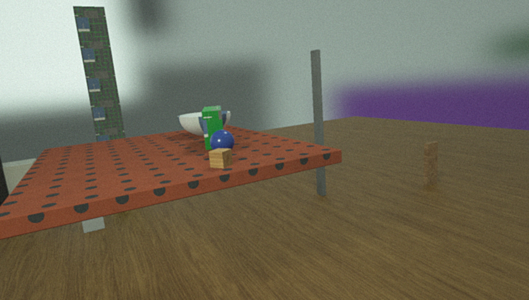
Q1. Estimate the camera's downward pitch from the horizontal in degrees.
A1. 12

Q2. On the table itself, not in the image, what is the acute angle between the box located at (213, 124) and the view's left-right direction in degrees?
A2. 82

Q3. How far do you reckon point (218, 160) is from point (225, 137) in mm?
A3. 114

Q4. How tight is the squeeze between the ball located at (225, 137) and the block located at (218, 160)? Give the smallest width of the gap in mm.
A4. 66

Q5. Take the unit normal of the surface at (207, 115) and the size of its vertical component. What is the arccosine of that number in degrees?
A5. 90

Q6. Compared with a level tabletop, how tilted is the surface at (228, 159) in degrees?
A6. 90

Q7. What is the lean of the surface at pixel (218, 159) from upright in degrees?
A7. 0

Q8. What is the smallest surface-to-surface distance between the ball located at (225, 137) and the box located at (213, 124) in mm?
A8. 40

